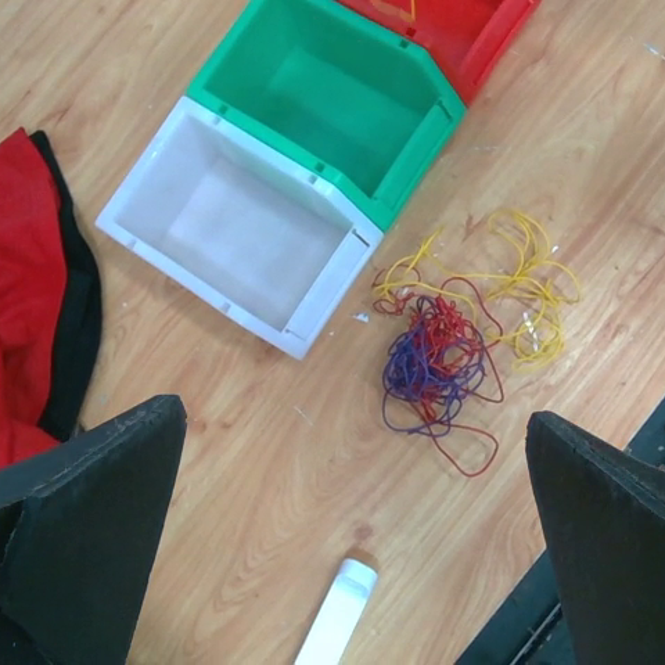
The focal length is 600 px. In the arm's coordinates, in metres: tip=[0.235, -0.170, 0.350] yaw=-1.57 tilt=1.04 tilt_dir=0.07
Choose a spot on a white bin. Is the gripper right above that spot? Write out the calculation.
White bin: pixel (229, 215)
Going straight down, the gripper lands at: (408, 430)
Error right in the image ≈ -0.154 m
Error up in the image ≈ 0.182 m
Image right, in the arm's axes = (cos(yaw), sin(yaw)) = (cos(-1.57), sin(-1.57)) = (0.001, -1.000)
Image up, in the arm's axes = (-sin(yaw), cos(yaw)) = (1.000, 0.001)
Move = error right × image right + error up × image up = -0.154 × (0.001, -1.000) + 0.182 × (1.000, 0.001) = (0.182, 0.154) m
New position = tip + move = (0.235, -0.170) + (0.182, 0.154) = (0.417, -0.016) m
Distance to move = √(0.182² + 0.154²) = 0.238 m
Lined up (within 0.02 m)? 0.238 ≥ 0.02, so no
